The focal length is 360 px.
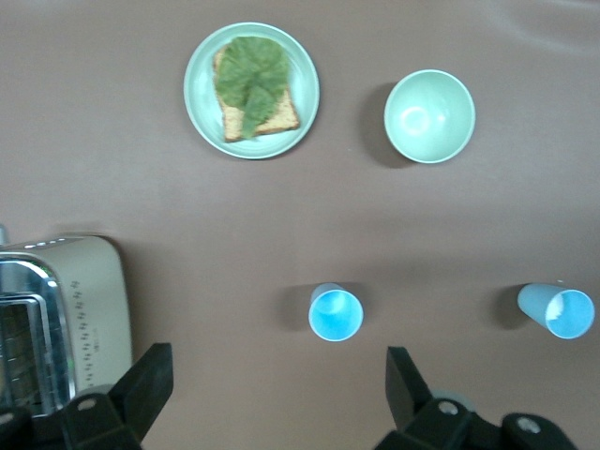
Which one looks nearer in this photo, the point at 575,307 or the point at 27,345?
the point at 27,345

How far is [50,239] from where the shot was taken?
1.873 feet

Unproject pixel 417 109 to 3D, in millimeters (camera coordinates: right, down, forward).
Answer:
(182, -190, 574)

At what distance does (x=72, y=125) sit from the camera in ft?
1.823

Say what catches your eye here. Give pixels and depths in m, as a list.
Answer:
- sky-blue cup [337,314]: 0.591 m
- paler cup [560,310]: 0.582 m

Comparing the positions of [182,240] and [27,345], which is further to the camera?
[182,240]

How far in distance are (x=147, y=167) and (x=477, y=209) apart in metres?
0.544

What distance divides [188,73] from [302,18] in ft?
0.642

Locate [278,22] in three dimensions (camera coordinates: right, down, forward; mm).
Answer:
(-37, -320, 560)

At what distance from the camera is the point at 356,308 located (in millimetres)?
540

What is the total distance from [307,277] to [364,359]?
176mm

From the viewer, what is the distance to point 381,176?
0.594m

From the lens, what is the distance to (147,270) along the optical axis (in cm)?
58.6

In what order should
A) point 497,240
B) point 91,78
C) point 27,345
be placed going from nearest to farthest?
point 27,345, point 91,78, point 497,240

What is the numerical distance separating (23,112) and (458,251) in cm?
72.6

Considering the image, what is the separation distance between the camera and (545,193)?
0.614 metres

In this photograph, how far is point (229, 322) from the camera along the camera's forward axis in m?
0.603

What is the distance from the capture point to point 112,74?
55.2 centimetres
